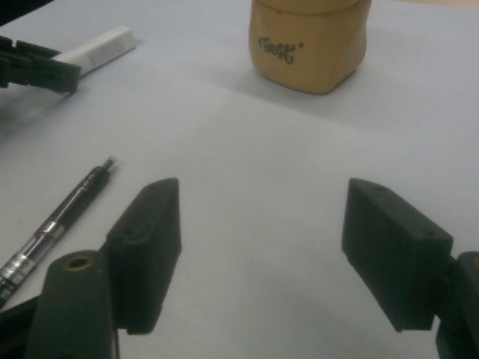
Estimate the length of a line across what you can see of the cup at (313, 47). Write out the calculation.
Physical span ≈ 8.3 cm
Edge pixels: (249, 47), (365, 47)
Span in pixels = 365 - 249 = 116 px
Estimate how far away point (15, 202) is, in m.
0.21
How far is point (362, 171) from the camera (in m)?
0.18
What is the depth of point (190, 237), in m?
0.17
